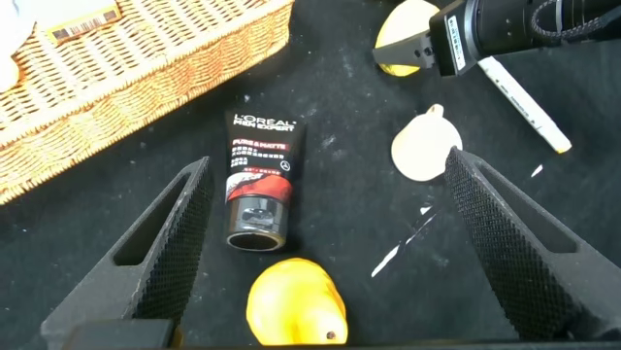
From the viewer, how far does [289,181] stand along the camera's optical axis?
254 mm

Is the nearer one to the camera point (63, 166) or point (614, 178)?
point (63, 166)

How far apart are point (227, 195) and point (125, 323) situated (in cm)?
18.4

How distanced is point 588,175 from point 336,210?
0.30 metres

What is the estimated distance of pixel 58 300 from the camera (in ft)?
0.74

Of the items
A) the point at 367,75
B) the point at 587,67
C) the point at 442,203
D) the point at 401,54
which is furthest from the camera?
the point at 587,67

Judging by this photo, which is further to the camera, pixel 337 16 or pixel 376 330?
pixel 337 16

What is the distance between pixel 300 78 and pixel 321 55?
0.126ft

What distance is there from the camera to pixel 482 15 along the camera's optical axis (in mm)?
234

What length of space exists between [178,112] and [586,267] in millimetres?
292

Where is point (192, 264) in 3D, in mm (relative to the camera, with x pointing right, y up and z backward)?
(-35, -29, -99)

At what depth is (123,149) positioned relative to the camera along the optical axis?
10.55 inches

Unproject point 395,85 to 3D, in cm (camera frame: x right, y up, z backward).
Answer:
(9.9, 9.7, -34.1)

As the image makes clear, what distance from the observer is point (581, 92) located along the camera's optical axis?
38.9 cm

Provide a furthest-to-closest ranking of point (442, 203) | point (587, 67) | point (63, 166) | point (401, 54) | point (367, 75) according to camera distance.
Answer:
point (587, 67) → point (367, 75) → point (442, 203) → point (401, 54) → point (63, 166)

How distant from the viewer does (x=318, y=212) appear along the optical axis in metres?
0.28

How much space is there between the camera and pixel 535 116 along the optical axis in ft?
1.15

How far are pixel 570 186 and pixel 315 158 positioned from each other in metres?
0.29

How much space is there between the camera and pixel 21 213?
24.0cm

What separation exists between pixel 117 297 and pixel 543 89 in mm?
475

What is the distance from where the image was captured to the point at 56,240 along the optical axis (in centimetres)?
23.8

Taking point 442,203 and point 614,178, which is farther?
point 614,178

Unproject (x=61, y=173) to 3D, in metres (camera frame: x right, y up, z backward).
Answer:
(-0.198, 0.000, -0.253)
